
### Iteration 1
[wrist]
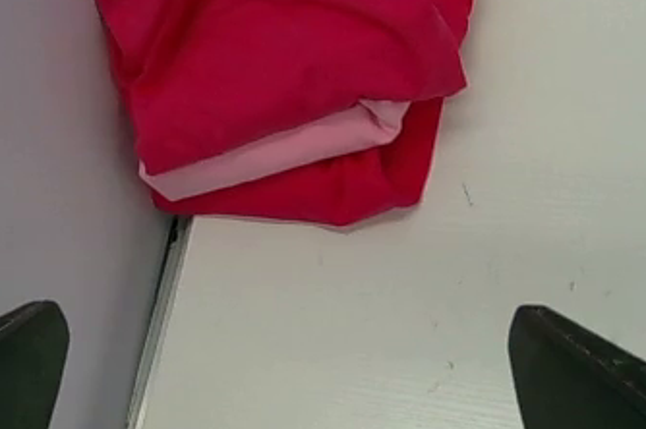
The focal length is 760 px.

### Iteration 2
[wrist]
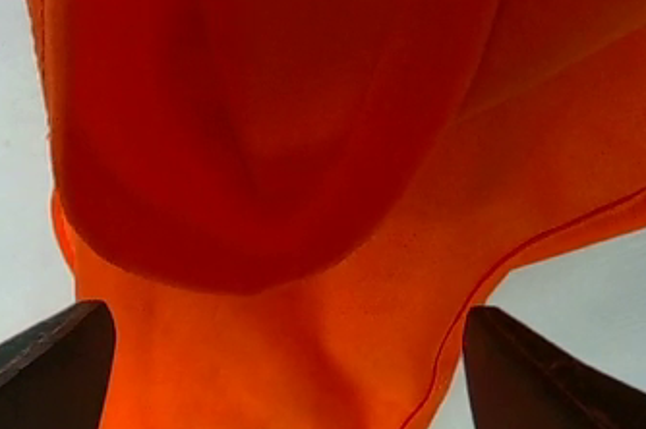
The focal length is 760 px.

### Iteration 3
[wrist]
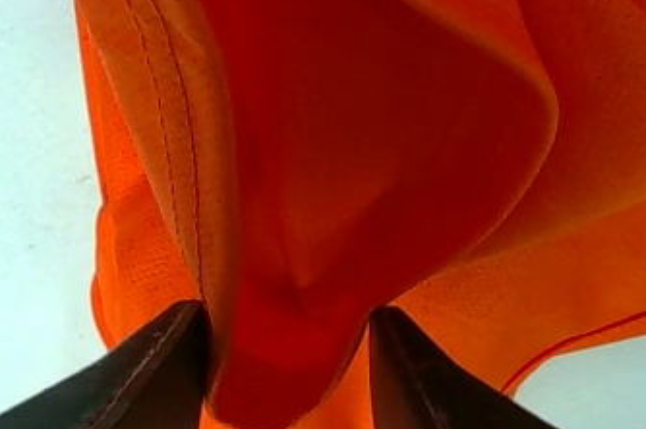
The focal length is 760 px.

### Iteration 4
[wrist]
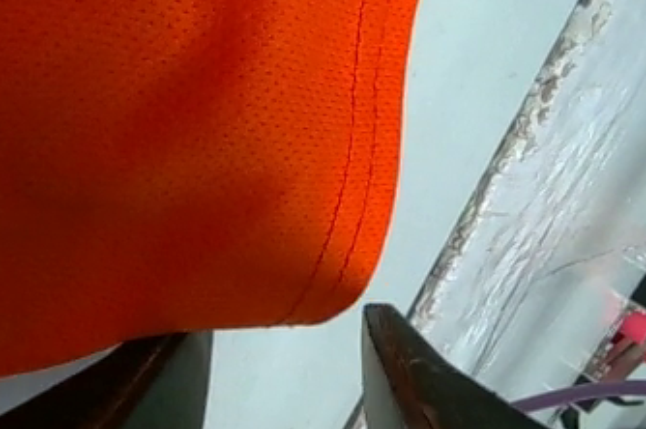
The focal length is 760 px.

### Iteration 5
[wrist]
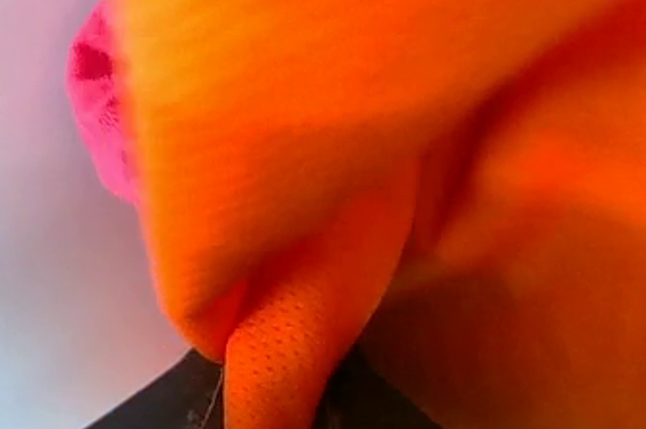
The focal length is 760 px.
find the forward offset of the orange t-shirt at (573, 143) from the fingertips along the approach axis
Around 17 millimeters.

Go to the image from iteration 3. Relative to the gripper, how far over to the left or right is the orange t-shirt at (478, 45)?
Right 31 millimeters.

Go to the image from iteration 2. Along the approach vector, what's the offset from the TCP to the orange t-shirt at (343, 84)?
Around 33 millimeters.

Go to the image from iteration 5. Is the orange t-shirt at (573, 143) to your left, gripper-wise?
No.

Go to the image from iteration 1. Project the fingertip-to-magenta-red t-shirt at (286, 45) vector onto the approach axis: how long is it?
Around 291 millimeters.

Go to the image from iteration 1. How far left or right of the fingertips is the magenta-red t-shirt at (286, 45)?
Left 13 millimeters.

